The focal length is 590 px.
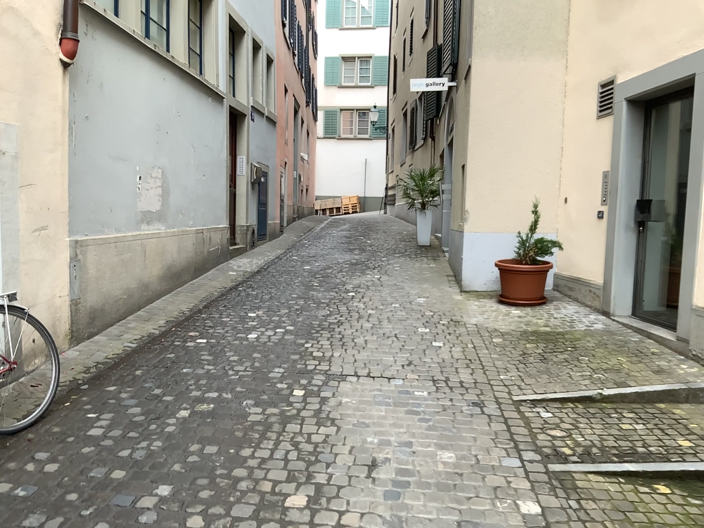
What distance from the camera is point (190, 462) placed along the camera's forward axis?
2.90m

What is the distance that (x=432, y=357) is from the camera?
459cm

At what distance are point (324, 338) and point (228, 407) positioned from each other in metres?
1.52

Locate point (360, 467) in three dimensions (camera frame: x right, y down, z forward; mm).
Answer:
(69, 996, 2879)

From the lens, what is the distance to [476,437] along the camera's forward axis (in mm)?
3262

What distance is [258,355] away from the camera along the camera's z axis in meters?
4.57

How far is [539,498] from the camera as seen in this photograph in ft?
8.81

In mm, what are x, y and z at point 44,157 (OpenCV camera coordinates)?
(-2047, -728, 3977)

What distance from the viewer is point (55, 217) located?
163 inches

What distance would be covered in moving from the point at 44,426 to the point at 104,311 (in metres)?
1.83

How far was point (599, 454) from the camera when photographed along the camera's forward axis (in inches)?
123

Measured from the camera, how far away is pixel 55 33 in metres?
4.04

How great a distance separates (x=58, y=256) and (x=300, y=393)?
6.59 feet

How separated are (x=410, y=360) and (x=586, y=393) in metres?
1.27

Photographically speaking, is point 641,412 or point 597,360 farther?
point 597,360

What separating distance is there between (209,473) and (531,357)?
285cm

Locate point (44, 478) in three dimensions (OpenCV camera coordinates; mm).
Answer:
(-1375, 975, 2672)

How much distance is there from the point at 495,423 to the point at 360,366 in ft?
3.93

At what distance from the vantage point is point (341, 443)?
3137mm
